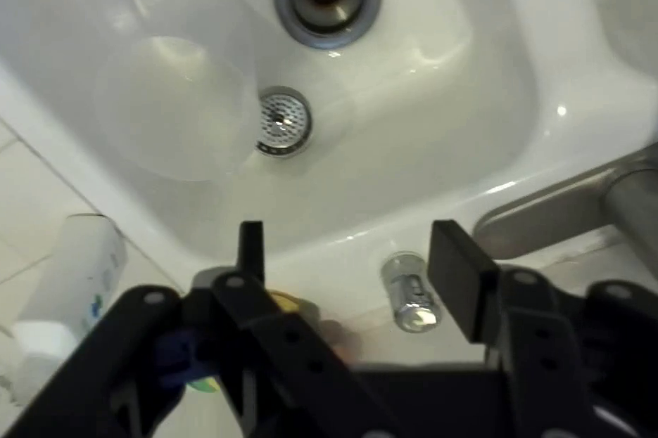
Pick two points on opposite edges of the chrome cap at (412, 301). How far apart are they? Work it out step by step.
True size ≈ 8.0 cm
Endpoints: (396, 252), (422, 332)
Apparent size = √((422 - 396)² + (332 - 252)²) = 84 px
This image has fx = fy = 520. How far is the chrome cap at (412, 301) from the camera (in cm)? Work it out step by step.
Depth = focal length · true size / apparent size = 520 · 8.0 / 84 = 49.5 cm
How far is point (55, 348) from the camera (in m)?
0.403
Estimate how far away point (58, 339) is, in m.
0.401
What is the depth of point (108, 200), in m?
0.477
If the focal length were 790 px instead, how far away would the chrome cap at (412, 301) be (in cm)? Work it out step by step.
Depth = focal length · true size / apparent size = 790 · 8.0 / 84 = 75.2 cm
